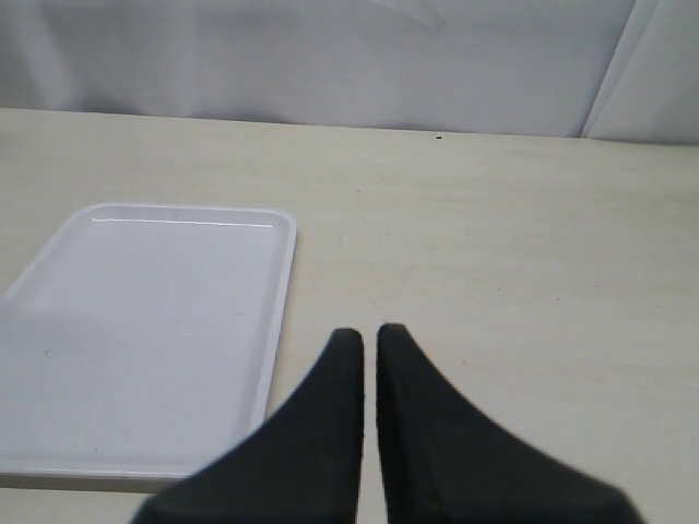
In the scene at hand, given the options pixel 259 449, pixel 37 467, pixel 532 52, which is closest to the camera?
pixel 259 449

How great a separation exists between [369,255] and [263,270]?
8.8 centimetres

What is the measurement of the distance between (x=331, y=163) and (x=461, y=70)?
175 mm

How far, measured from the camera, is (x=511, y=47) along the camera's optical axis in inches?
22.38

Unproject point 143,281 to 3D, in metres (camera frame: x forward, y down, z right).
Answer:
(0.416, 0.031, -0.157)

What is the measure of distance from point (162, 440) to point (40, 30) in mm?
496

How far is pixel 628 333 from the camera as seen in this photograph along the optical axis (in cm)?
38.9

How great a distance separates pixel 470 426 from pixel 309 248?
383mm

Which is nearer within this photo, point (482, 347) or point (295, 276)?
point (482, 347)

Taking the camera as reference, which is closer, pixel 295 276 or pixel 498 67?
pixel 295 276

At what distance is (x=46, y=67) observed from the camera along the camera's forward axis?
0.62m

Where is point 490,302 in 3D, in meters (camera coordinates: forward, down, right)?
(0.408, 0.047, 0.108)

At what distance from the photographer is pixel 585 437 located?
1.051 ft

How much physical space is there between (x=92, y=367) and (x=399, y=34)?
428 millimetres

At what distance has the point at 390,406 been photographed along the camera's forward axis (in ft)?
0.29

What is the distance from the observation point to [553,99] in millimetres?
604

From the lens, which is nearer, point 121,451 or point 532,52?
point 121,451

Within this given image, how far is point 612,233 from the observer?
19.21 inches

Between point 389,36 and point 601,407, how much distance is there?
41.0cm

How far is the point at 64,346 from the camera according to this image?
36.1 centimetres

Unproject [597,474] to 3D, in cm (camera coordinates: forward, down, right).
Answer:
(30.2, 13.0, 13.9)

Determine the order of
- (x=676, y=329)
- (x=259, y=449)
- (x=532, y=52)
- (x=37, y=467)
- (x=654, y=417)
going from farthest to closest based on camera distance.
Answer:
(x=532, y=52) → (x=676, y=329) → (x=654, y=417) → (x=37, y=467) → (x=259, y=449)

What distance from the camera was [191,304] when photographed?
0.40m
